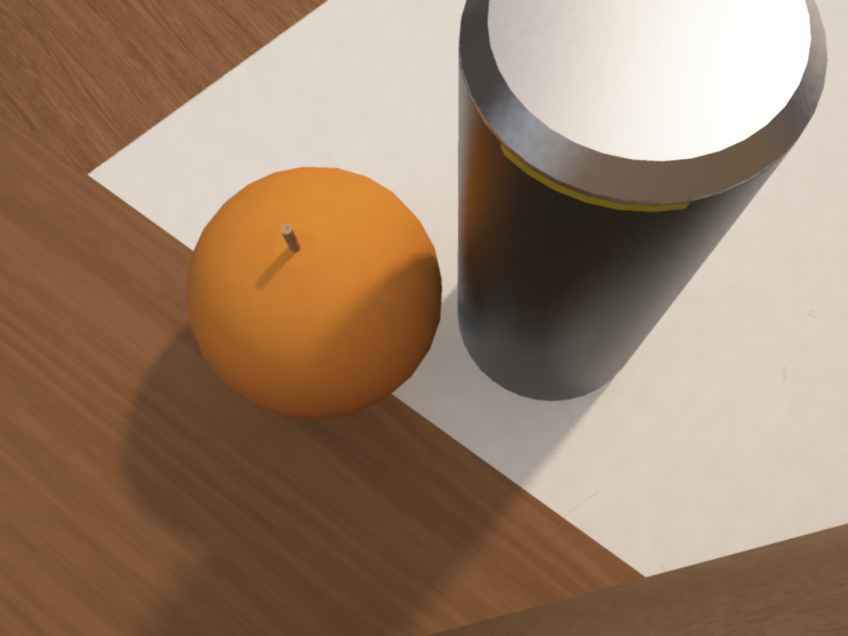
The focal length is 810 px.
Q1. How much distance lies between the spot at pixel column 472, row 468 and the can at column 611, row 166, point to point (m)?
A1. 0.135 m

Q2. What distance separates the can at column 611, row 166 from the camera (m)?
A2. 0.108 m

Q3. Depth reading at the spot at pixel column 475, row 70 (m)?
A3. 0.116 m

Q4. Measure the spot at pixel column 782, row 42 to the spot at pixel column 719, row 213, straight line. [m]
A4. 0.025 m

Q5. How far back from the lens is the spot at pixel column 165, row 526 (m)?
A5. 0.226 m

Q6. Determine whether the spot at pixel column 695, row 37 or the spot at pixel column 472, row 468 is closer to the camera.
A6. the spot at pixel column 695, row 37

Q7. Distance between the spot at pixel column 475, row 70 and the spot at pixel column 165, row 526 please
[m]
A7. 0.165 m

